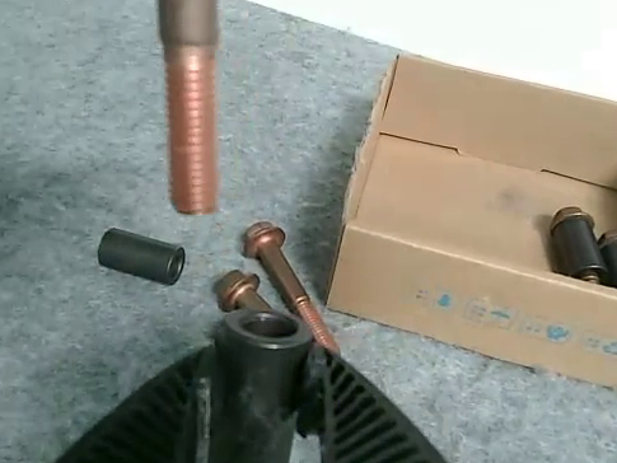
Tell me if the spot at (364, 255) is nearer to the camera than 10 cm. no
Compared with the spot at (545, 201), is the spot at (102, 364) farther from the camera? no
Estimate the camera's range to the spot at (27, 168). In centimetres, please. 29.6 cm
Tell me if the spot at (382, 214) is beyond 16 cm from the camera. yes
